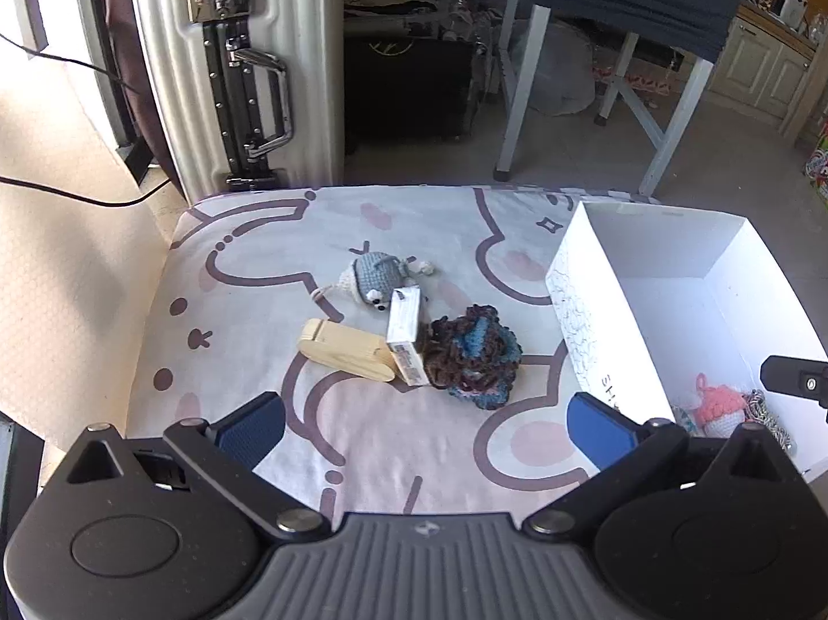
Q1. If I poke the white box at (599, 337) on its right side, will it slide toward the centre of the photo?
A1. Yes.

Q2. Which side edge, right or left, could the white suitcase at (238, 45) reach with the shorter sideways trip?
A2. Left.

